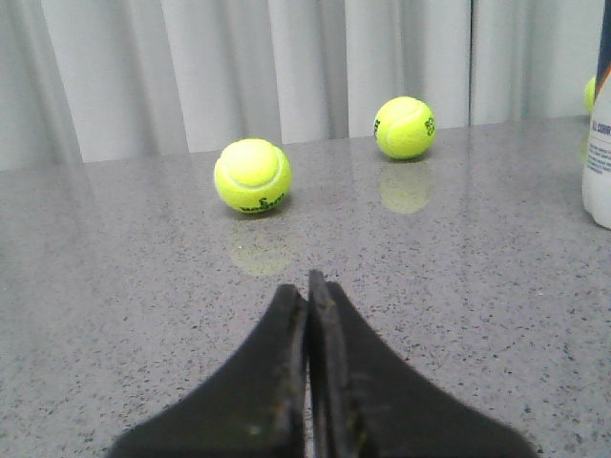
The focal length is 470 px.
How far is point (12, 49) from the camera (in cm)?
64.2
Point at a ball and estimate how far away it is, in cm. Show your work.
Pixel: (253, 176)
Endpoints: (214, 176), (291, 176)
Span in the image = 291 - 214 = 77 px
Physical span ≈ 6.9 cm
Depth = focal length × physical span / span in the image = 470 × 6.9 / 77 = 42.1 cm
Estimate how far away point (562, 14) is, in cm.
60.4
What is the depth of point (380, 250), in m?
0.342
